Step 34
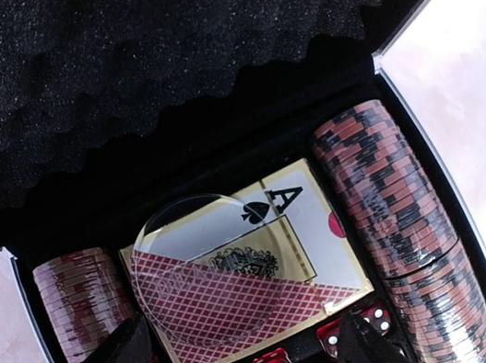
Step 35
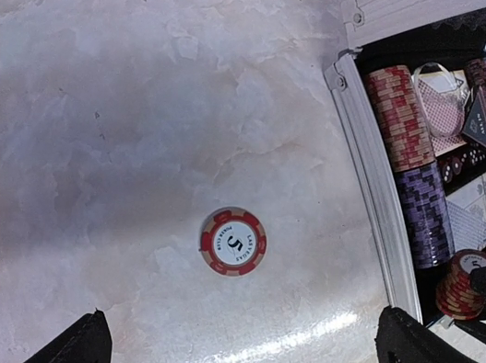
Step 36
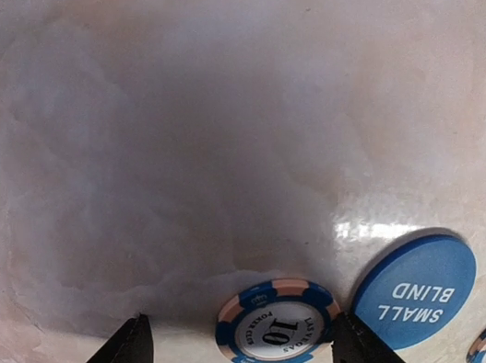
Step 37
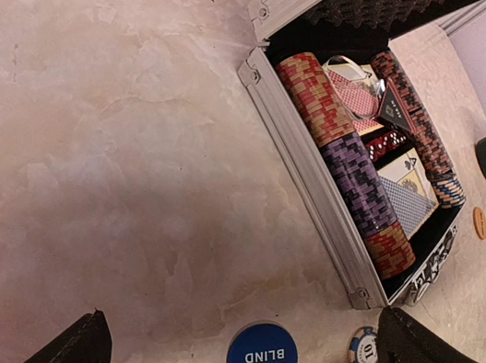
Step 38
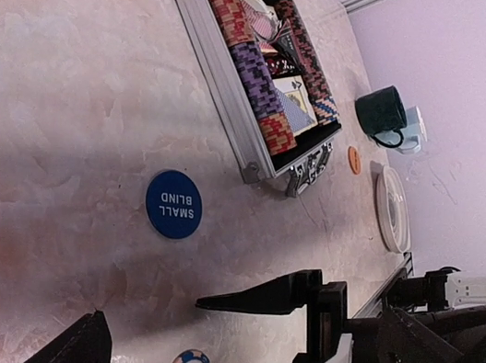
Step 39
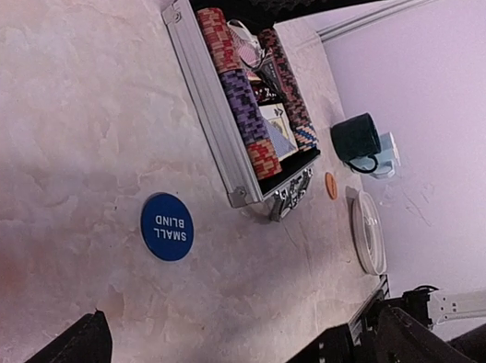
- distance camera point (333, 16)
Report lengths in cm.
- 83.6 cm.
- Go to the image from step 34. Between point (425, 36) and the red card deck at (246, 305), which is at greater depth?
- Point (425, 36).
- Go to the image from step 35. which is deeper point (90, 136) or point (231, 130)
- Point (231, 130).
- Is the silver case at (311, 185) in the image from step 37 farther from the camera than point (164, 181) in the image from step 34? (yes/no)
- Yes.
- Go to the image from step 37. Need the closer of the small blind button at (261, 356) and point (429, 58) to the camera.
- The small blind button at (261, 356).
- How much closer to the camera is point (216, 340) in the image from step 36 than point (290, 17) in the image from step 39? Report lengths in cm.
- 31.8 cm.
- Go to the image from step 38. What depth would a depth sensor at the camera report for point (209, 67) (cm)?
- 27.6 cm.
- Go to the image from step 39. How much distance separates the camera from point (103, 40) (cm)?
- 21.6 cm.
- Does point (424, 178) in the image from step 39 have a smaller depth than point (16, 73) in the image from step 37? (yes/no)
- No.
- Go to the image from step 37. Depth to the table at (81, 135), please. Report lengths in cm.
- 17.0 cm.
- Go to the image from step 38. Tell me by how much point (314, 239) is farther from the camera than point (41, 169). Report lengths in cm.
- 22.1 cm.
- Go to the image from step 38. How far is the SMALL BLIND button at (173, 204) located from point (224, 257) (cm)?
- 6.5 cm.
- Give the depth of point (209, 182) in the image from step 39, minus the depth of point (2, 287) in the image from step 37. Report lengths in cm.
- 15.9 cm.
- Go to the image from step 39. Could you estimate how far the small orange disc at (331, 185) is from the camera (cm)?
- 56.4 cm.
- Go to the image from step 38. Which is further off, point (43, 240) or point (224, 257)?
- Point (224, 257).
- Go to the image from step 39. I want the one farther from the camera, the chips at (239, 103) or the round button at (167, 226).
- The chips.
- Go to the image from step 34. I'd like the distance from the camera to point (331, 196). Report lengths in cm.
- 13.4 cm.
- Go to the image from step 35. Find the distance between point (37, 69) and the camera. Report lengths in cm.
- 16.2 cm.
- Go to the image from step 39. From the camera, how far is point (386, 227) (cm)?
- 81.8 cm.
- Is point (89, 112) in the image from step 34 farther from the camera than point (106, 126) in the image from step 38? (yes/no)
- No.
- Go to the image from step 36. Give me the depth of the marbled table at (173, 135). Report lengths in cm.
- 7.4 cm.
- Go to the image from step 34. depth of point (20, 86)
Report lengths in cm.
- 6.1 cm.
